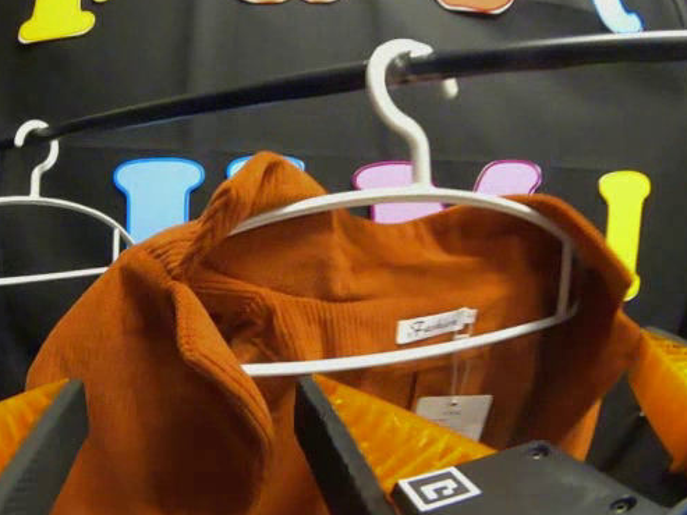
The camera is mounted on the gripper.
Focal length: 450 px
black rail pixel: <556, 53>
the orange corduroy jacket located at <194, 422> distance from viewpoint: 179 millimetres.
nearer of pixel <298, 105> and pixel <35, 444>: Pixel <35, 444>.
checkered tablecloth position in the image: Not in the image.
